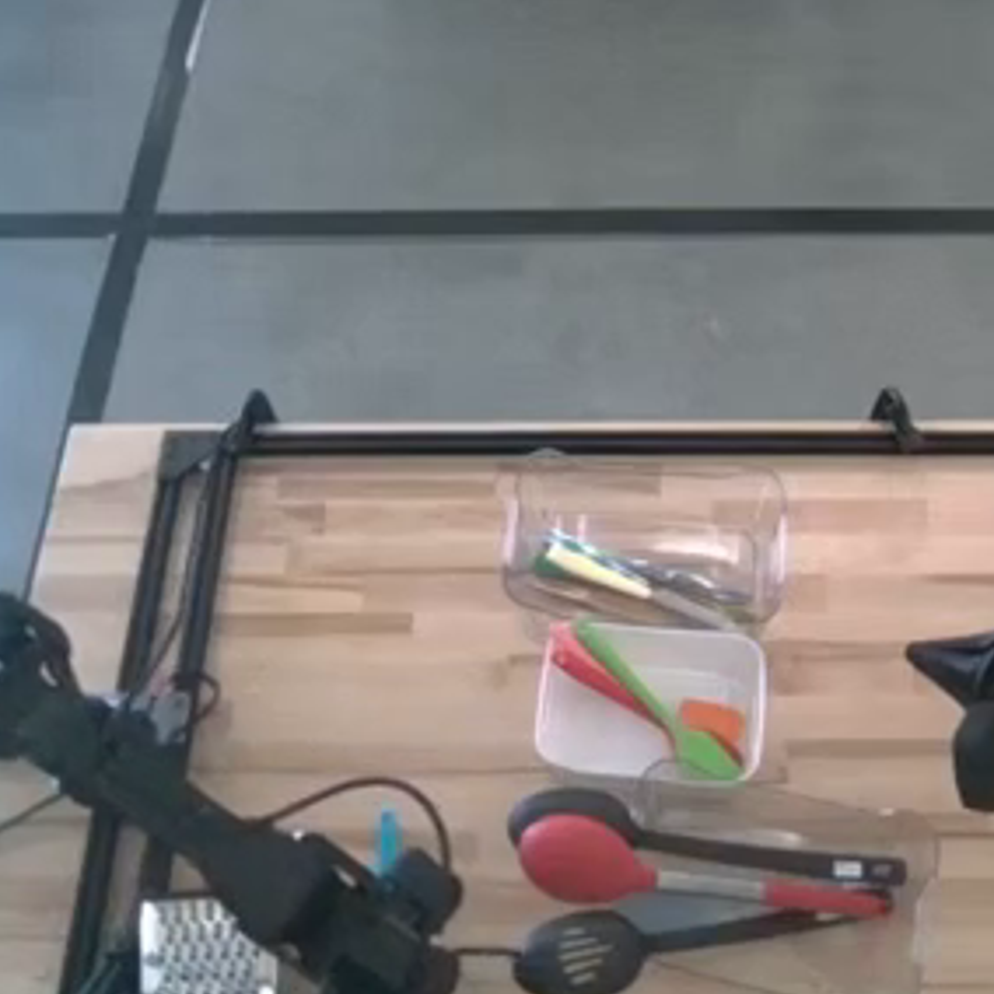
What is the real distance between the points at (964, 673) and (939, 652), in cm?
3.1
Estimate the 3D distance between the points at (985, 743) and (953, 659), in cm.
9.7
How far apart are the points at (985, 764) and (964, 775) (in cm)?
2.0
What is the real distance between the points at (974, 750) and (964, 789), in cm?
3.7
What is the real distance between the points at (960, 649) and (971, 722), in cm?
9.1
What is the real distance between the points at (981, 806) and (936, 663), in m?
0.11
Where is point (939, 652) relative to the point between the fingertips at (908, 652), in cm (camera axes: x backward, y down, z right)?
2.3, -0.1, 1.5
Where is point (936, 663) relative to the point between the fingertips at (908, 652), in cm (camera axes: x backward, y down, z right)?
2.8, 0.6, 1.1
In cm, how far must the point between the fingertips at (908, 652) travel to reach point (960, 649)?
3.9
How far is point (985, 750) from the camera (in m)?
0.65
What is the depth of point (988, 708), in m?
0.67
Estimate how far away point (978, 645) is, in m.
0.74
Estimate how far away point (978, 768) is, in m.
0.66
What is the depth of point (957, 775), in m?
0.67
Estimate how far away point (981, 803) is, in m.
0.68
